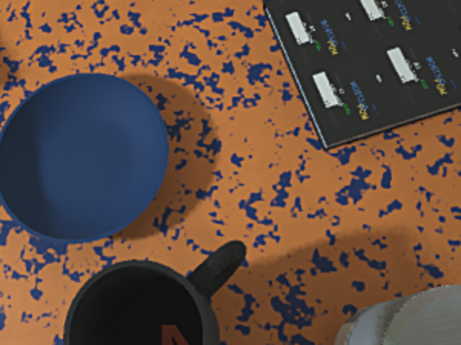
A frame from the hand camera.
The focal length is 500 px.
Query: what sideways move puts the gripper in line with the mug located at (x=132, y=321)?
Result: Right by 0.6 in
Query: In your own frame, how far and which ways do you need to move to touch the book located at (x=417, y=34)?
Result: Right by 8.3 in / up by 4.4 in / forward by 8.3 in
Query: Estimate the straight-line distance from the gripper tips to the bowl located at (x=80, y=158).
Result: 8.6 in
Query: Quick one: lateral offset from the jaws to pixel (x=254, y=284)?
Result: Right by 3.7 in
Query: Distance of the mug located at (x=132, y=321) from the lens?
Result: 12.8 in
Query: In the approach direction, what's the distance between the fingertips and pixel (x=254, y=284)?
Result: 6.3 in
